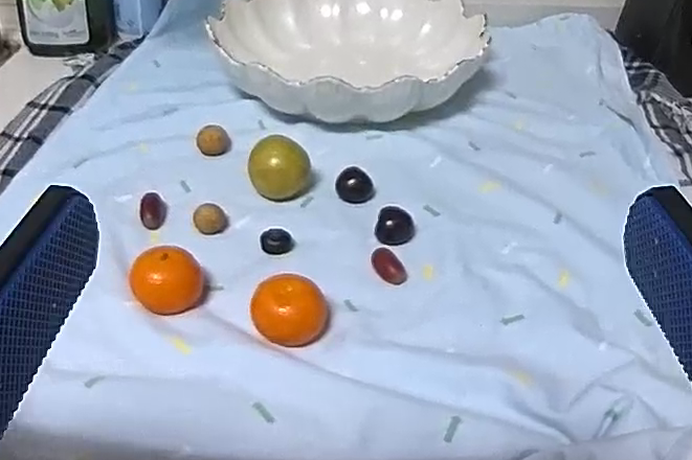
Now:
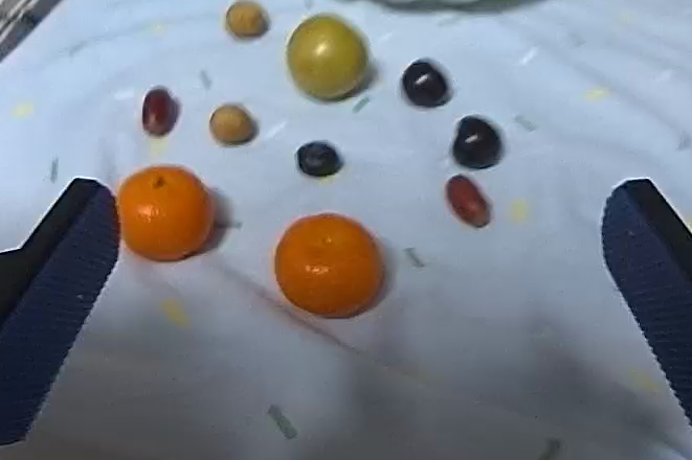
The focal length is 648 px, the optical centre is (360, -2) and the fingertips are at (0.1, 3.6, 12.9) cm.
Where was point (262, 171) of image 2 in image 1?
[235, 251]
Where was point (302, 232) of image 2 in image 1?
[269, 285]
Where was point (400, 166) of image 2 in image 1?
[337, 244]
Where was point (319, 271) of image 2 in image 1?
[284, 310]
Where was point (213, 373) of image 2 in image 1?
[211, 382]
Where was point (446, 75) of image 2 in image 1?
[370, 178]
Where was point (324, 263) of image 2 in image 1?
[287, 304]
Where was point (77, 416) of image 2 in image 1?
[114, 419]
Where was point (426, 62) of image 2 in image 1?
[354, 169]
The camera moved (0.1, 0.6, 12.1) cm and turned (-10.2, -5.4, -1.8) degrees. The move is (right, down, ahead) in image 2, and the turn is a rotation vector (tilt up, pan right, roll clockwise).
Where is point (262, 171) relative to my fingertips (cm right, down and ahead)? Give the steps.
Match in image 1: (235, 251)
Lens distortion: too large to triangulate
Depth ≈ 31.7 cm
Right of the camera ≈ -5.0 cm
Down from the camera ≈ 8.8 cm
Offset = (right, down, depth) − fingertips = (-5.0, 8.8, 31.7) − (0.1, 3.6, 12.9) = (-5.1, 5.2, 18.8) cm
Between the fingers? no
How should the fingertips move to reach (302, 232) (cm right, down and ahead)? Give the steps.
Match in image 1: (269, 285)
Lens distortion: too large to triangulate
Depth ≈ 24.7 cm
Right of the camera ≈ -2.3 cm
Down from the camera ≈ 9.4 cm
Offset = (right, down, depth) − fingertips = (-2.3, 9.4, 24.7) − (0.1, 3.6, 12.9) = (-2.4, 5.8, 11.8) cm
Between the fingers? no
